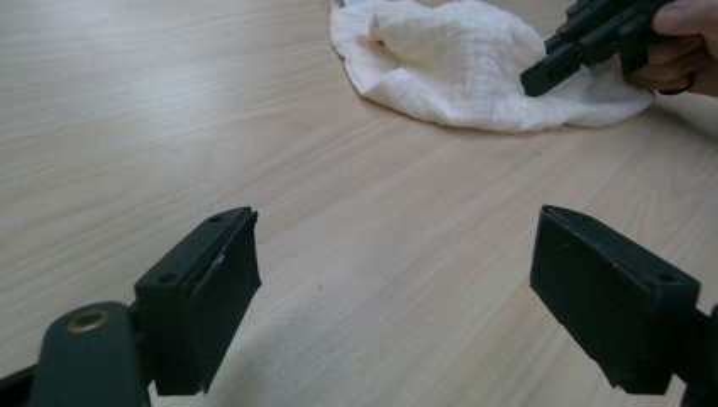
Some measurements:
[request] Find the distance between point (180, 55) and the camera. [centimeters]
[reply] roughly 22.5 centimeters
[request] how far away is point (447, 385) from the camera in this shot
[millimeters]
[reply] roughly 136 millimeters
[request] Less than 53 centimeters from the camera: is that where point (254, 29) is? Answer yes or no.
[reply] yes
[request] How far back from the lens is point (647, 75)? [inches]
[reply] roughly 11.3 inches
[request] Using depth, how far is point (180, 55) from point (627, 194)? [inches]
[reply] roughly 11.7 inches
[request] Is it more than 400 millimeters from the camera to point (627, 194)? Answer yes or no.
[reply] no
